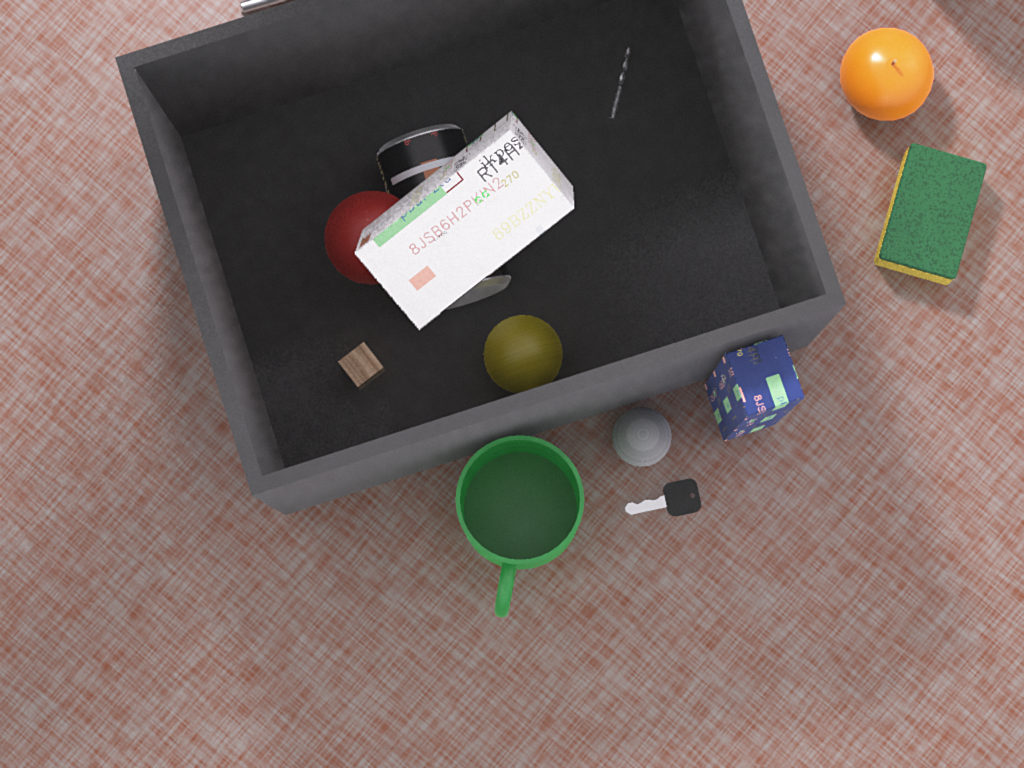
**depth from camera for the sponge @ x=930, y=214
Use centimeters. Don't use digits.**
one hundred seventy-six centimetres

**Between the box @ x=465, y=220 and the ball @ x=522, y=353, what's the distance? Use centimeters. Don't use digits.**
fifteen centimetres

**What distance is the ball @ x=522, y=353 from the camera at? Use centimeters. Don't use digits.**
one hundred seventy-two centimetres

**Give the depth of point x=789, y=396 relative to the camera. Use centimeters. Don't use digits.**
one hundred fifty-nine centimetres

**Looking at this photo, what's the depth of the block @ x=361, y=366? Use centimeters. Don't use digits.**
one hundred seventy-six centimetres

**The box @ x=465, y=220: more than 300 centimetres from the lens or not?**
no

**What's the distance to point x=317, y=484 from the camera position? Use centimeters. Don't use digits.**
one hundred sixty-two centimetres

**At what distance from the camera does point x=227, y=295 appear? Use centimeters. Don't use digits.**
one hundred seventy-six centimetres

